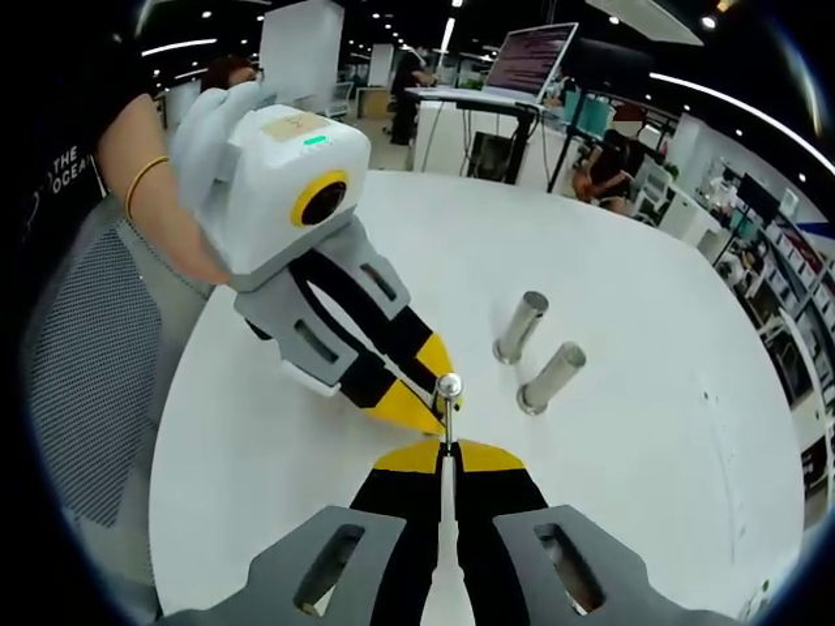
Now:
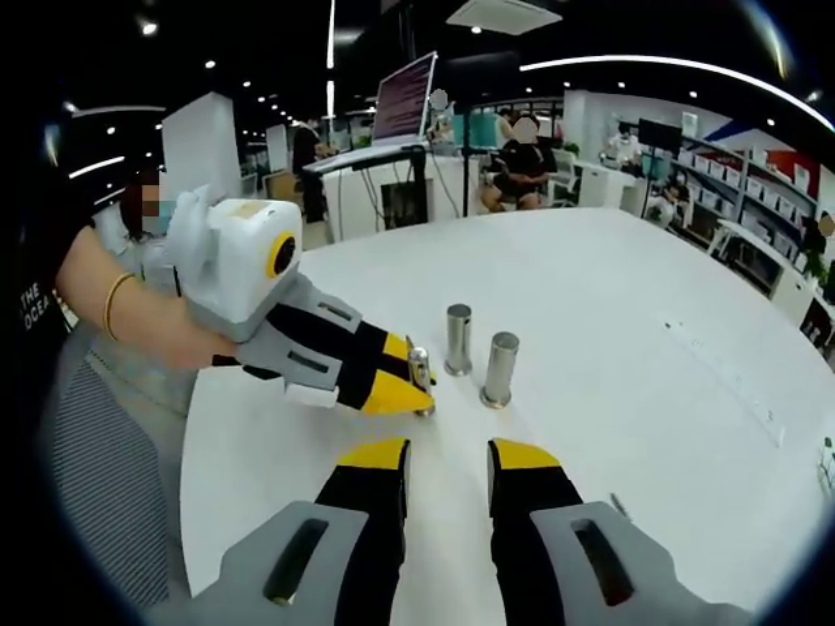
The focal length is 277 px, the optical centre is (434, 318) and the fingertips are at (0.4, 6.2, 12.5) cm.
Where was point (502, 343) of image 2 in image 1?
[570, 358]
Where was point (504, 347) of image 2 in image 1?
[569, 362]
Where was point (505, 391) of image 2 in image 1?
[543, 401]
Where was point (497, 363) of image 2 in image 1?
[553, 373]
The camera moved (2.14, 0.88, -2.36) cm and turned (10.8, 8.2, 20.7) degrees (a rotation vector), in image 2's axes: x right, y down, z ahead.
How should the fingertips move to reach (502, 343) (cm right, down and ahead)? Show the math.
Match in image 1: (570, 358)
Lens distortion: too large to triangulate
Depth ≈ 18.2 cm
Right of the camera = (x - centre x) × depth / focal length = (502 - 434) × 18.2 / 277 = 4.5 cm
Down from the camera = (y - centre y) × depth / focal length = (343 - 318) × 18.2 / 277 = 1.6 cm
Offset = (right, down, depth) - fingertips = (4.5, 1.6, 18.2) - (0.4, 6.2, 12.5) = (4.1, -4.6, 5.7) cm
Between the fingers? no
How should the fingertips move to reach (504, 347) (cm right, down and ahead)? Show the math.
Match in image 1: (569, 362)
Lens distortion: too large to triangulate
Depth ≈ 17.9 cm
Right of the camera = (x - centre x) × depth / focal length = (504 - 434) × 17.9 / 277 = 4.5 cm
Down from the camera = (y - centre y) × depth / focal length = (347 - 318) × 17.9 / 277 = 1.9 cm
Offset = (right, down, depth) - fingertips = (4.5, 1.9, 17.9) - (0.4, 6.2, 12.5) = (4.1, -4.3, 5.4) cm
Between the fingers? no
